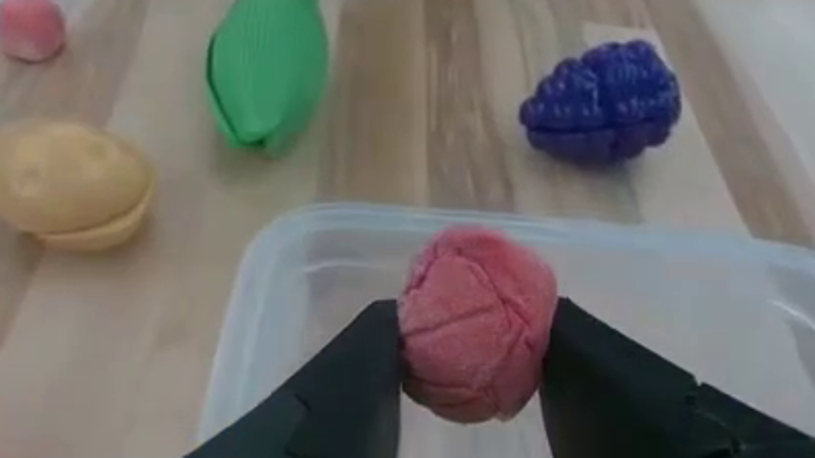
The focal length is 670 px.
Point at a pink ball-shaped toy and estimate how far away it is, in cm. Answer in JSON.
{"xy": [477, 325], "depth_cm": 9.1}
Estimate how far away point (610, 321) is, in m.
0.23
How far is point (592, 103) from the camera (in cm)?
26.2
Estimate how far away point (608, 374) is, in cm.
7.7
